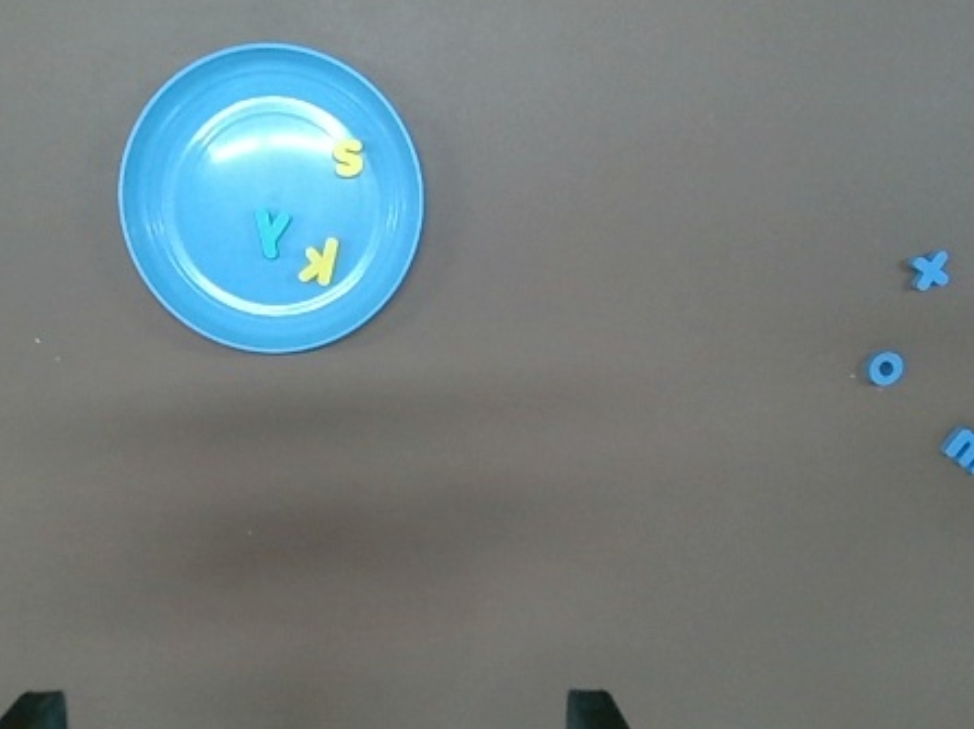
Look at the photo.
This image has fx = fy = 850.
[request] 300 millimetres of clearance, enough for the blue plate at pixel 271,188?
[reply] yes
